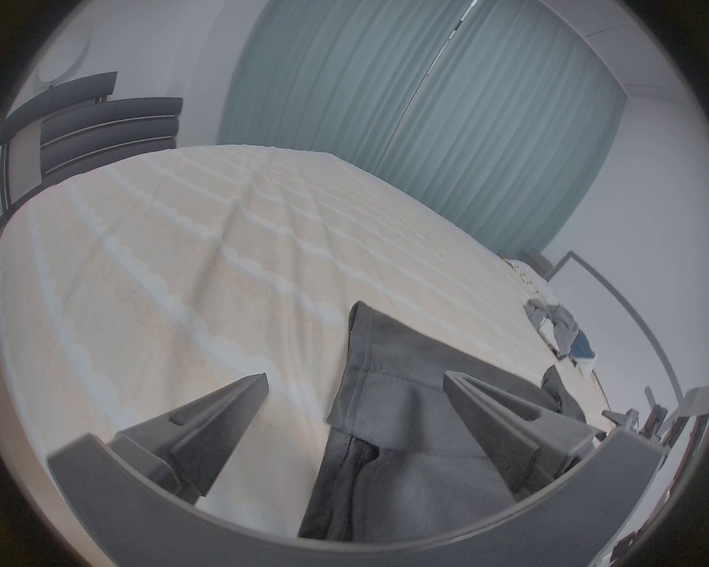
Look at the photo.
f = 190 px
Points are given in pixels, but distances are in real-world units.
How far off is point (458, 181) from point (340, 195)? Approximately 132.1 centimeters.
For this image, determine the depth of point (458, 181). Estimated at 127.3 centimeters.
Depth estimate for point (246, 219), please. 21.4 centimeters.
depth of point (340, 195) Looks like 44.7 centimeters.
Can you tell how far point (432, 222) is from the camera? 76.2 centimeters from the camera.
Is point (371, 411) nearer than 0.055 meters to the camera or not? No.
